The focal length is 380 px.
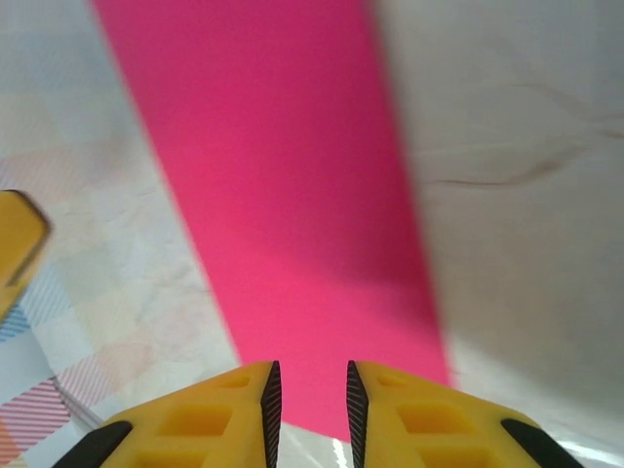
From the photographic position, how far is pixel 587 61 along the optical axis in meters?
0.06

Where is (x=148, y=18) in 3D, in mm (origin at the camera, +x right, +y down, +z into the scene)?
(-53, -73, 127)

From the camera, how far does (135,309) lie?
0.788 feet

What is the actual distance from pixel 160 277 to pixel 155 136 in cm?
7.9

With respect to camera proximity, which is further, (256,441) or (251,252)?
(251,252)

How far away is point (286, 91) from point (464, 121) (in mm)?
48

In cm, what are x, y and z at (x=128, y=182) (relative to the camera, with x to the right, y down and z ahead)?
(-8.5, -2.5, 18.1)

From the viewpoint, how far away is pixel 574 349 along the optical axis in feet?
0.26

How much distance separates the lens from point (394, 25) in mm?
78

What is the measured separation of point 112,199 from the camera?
0.20m

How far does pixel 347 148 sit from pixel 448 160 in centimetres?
2.6

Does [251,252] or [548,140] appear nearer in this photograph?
[548,140]

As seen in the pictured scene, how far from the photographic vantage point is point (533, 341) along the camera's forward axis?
3.32 inches

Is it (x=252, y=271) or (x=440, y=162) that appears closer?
(x=440, y=162)

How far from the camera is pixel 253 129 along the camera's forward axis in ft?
0.38

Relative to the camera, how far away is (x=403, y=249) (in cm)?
9.7

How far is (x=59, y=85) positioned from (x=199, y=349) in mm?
152
